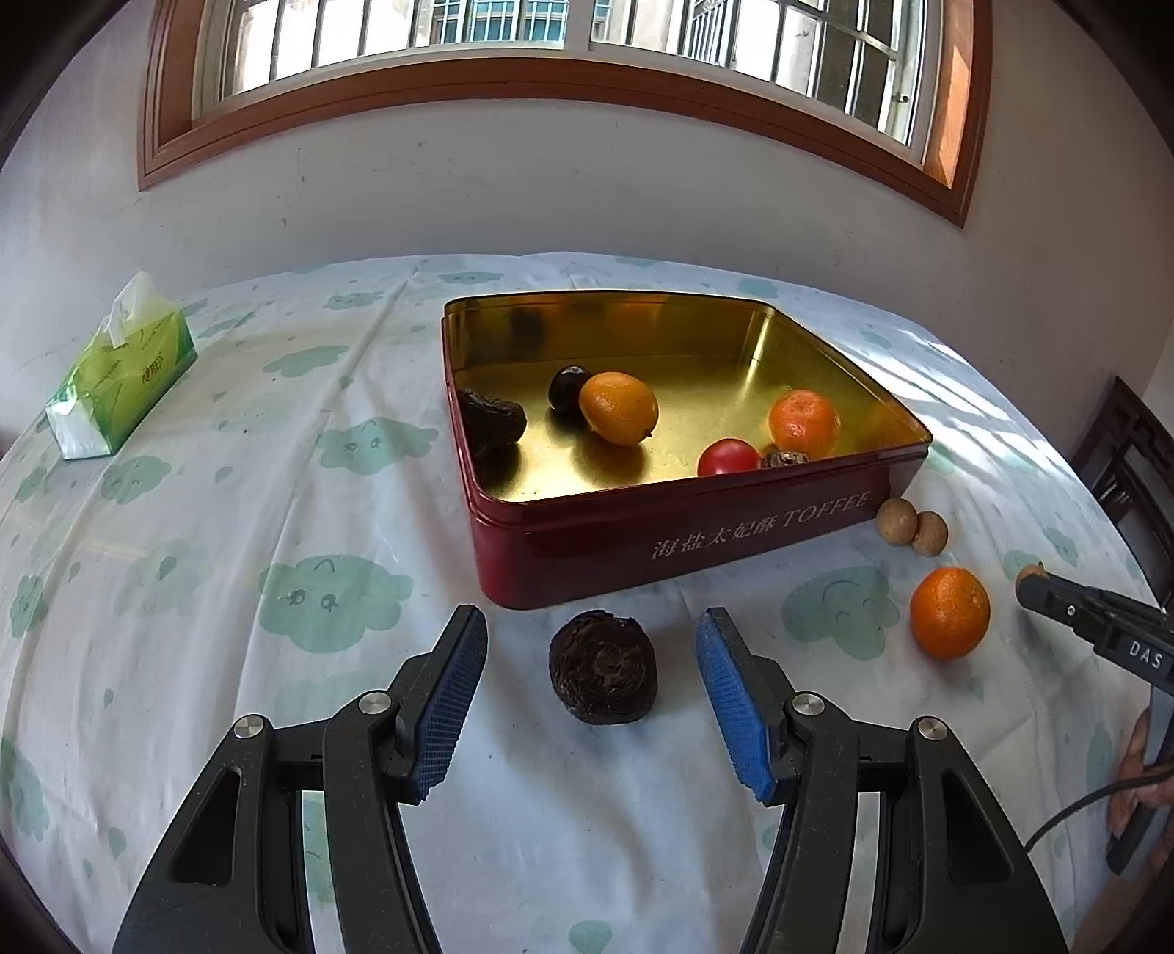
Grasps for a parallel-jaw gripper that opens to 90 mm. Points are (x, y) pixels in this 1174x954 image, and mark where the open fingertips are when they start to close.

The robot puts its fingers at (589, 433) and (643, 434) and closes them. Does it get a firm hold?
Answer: No

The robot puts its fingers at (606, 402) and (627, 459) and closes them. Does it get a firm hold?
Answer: Yes

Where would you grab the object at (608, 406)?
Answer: [[541, 412], [691, 439]]

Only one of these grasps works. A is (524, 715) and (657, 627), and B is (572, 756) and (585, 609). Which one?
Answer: A

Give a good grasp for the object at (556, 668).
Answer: [[539, 725], [657, 636]]

